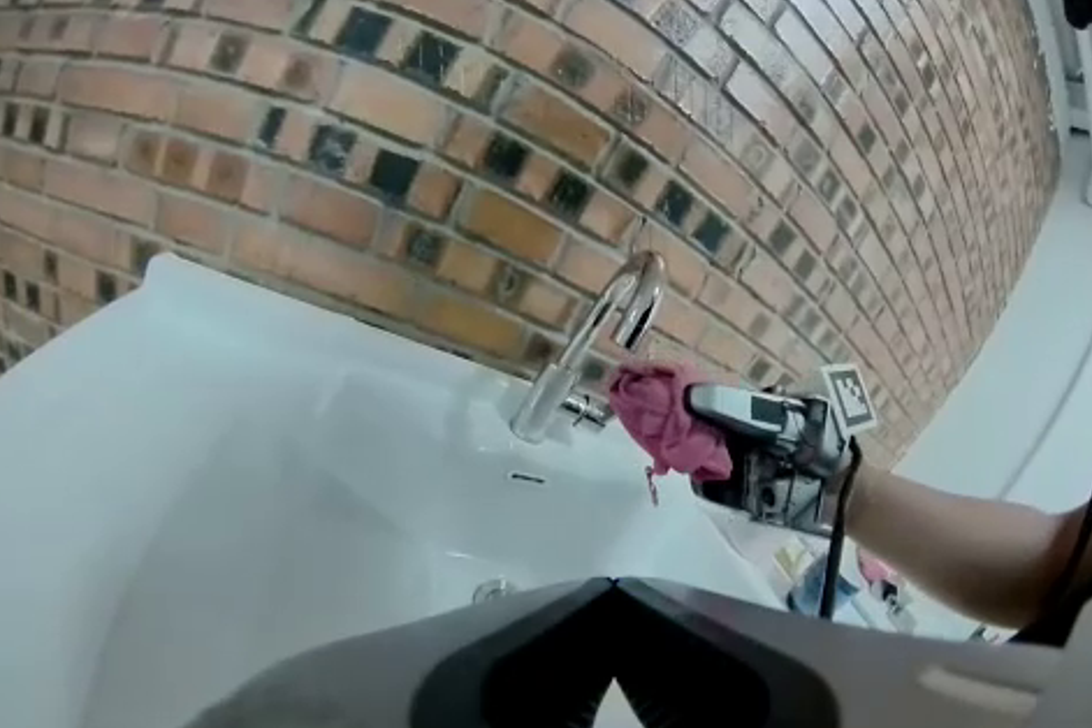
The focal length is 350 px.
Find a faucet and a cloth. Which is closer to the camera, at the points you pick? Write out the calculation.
Faucet: pixel (557, 381), depth ≈ 39.5 cm
Cloth: pixel (680, 443), depth ≈ 25.5 cm
Depths: 25.5 < 39.5
Closer to the camera: cloth
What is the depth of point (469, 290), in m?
0.39
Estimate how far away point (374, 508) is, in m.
0.32
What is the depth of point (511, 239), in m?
0.37
